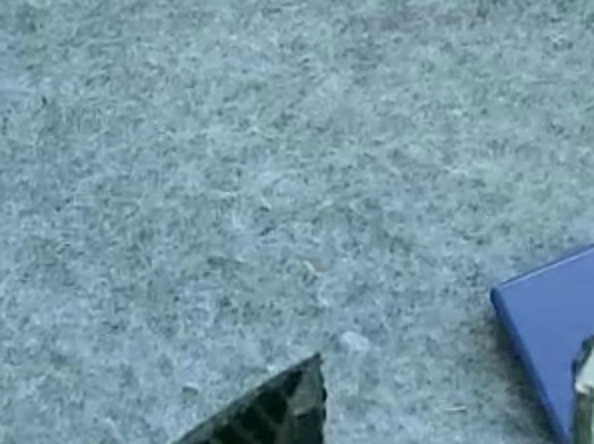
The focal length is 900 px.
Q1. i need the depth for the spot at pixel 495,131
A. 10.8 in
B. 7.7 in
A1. B

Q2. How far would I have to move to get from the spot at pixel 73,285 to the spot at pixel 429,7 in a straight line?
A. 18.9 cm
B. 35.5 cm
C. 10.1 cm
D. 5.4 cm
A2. C

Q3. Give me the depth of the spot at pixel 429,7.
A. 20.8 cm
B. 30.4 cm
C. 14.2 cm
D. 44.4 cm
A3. A

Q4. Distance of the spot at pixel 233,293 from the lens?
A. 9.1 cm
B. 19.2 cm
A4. B

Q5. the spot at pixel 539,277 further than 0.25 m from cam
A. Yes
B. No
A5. B

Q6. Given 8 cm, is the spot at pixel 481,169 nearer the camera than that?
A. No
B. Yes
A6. A

